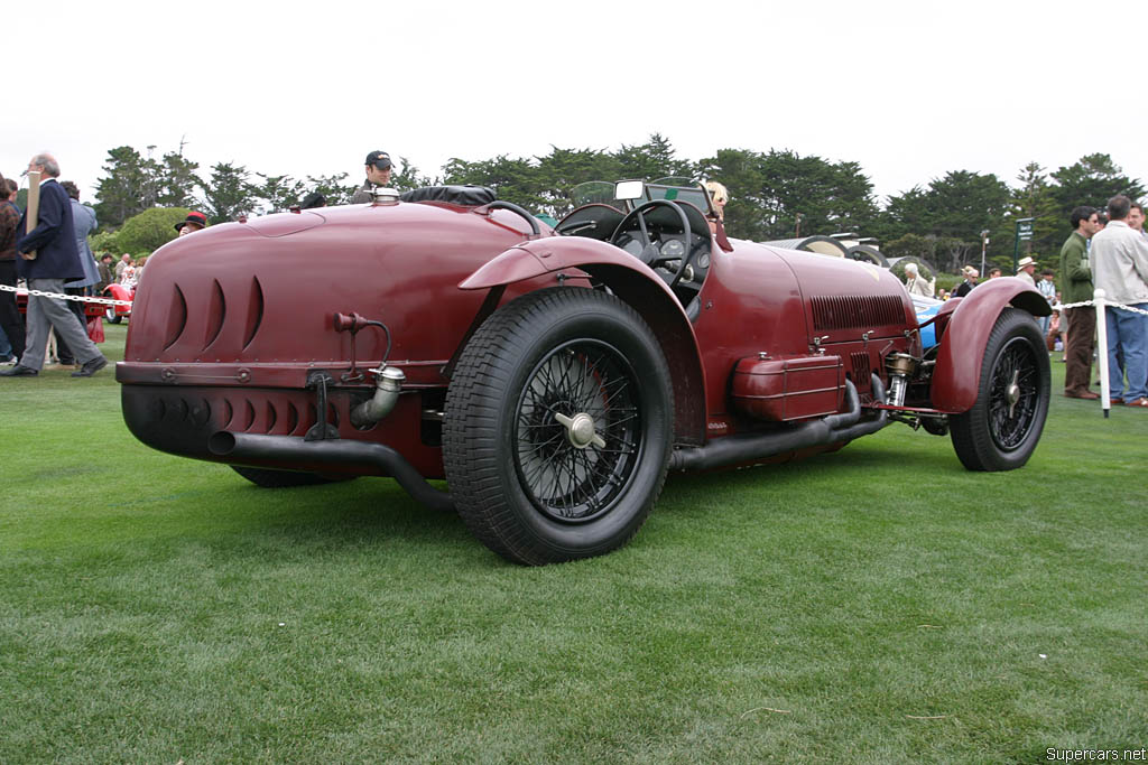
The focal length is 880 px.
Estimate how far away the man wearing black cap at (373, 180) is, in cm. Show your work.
Edges: (382, 151), (365, 203)
Real span ≈ 30.4 cm
Span in pixels = √((382 - 365)² + (203 - 151)²) = 55 px
Distance from the camera = focal length × real span / span in pixels = 880 × 30.4 / 55 = 486.4 cm
